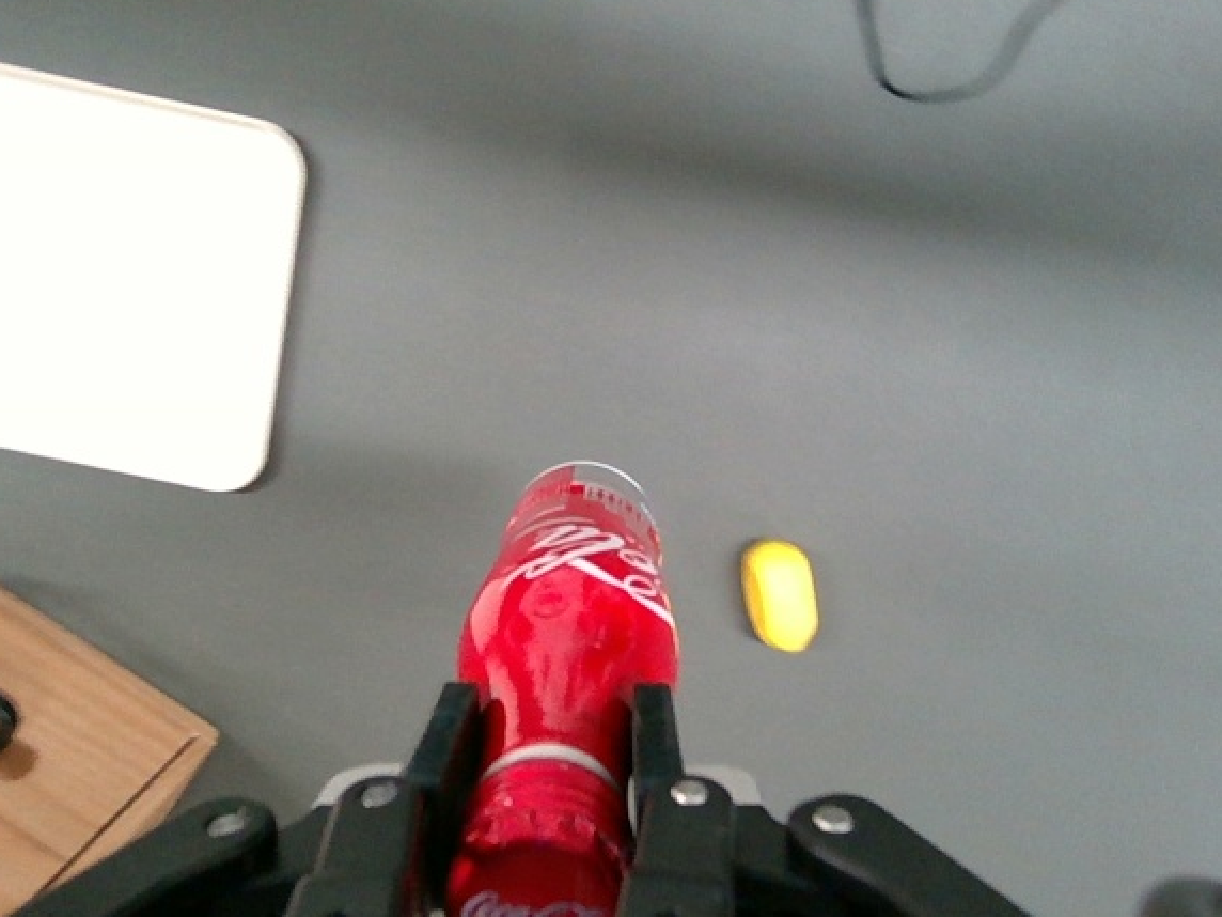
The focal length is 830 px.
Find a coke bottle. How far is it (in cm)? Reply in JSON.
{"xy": [569, 578], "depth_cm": 18.2}
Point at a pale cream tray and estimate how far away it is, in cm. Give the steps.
Pixel: (75, 278)
Opposite edges: (42, 457), (117, 90)
Span in pixels = √((117 − 42)² + (457 − 90)²) = 375 px
Actual span ≈ 27.3 cm
Distance = focal length × actual span ÷ span in pixels = 830 × 27.3 ÷ 375 = 60.4 cm
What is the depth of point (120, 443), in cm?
61.3
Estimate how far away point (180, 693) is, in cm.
65.4
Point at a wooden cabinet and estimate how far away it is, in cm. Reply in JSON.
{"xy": [9, 791], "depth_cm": 50.5}
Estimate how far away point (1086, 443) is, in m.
0.607
